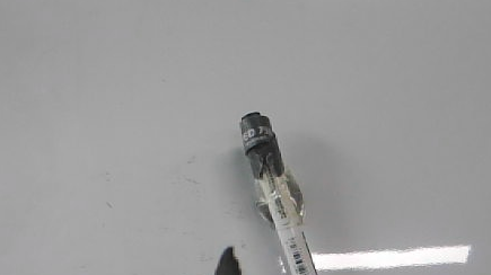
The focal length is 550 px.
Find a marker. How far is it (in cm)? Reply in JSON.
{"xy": [273, 179], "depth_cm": 33.6}
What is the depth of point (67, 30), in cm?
39.4
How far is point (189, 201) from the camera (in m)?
0.36
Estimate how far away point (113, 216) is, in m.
0.36
